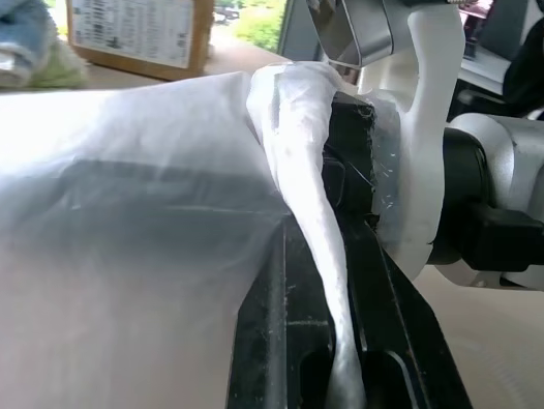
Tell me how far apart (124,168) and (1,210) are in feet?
0.08

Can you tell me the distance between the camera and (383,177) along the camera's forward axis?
0.10 m

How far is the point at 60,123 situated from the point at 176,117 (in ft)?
0.08

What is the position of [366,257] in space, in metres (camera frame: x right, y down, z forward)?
(0.016, 0.009, 0.068)

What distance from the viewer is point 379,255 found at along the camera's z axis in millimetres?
69

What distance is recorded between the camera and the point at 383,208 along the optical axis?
0.10 meters

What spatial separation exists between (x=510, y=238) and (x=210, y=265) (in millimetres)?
75

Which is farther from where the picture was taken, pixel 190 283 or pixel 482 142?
pixel 482 142

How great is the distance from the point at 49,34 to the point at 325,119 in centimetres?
33.6

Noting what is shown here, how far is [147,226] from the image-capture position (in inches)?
3.44

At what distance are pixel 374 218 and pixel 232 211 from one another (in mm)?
33

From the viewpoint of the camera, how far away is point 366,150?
8.9cm

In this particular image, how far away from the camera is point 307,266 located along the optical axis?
0.07 metres

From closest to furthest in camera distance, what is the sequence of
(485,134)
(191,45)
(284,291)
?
(284,291) → (485,134) → (191,45)

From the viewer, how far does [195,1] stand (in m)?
0.39

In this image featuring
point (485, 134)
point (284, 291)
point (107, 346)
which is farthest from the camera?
point (485, 134)

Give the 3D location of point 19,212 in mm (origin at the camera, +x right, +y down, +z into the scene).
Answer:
(-50, 2, 81)

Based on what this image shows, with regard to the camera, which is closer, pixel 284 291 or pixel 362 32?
pixel 284 291

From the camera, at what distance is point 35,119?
0.09 metres

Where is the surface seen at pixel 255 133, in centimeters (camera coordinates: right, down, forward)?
(-0.4, -1.6, 9.1)

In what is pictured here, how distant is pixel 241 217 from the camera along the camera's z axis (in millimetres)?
91

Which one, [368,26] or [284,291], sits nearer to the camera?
[284,291]
